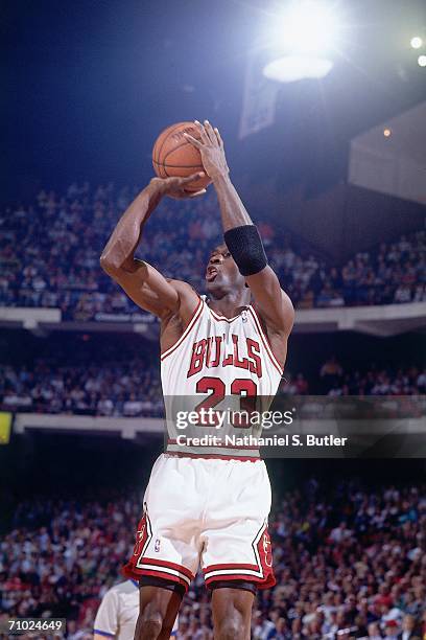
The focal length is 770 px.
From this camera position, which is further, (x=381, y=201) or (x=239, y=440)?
(x=381, y=201)

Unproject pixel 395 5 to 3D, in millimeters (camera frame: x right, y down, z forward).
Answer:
(4080, -7026, 17250)

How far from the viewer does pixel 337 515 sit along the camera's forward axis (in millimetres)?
16438

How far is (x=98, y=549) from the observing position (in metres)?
16.8

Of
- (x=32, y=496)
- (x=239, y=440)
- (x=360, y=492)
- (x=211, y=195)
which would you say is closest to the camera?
(x=239, y=440)

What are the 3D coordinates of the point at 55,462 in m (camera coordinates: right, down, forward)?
(-4.32, 3.92, 21.17)

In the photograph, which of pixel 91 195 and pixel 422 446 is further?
pixel 91 195

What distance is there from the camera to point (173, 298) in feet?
13.6

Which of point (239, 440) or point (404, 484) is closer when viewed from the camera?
point (239, 440)

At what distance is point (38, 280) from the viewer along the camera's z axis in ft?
69.7

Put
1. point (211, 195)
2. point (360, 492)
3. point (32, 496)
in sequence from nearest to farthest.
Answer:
point (360, 492) < point (32, 496) < point (211, 195)

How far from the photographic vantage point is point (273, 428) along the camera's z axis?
1595cm

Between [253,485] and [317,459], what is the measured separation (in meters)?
16.0

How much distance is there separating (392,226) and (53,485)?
11.7 m

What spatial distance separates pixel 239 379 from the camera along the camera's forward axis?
4.00 m

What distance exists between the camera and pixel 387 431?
16.8m

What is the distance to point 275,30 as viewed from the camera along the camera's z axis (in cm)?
1911

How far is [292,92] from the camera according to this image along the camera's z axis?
22734mm

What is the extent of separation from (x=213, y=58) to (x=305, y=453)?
1201 cm

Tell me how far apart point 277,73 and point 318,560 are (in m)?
13.0

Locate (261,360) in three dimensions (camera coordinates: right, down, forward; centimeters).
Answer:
(26, 21, 411)

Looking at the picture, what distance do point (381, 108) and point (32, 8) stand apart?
9730 millimetres

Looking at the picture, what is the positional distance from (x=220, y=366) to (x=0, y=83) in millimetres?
22610
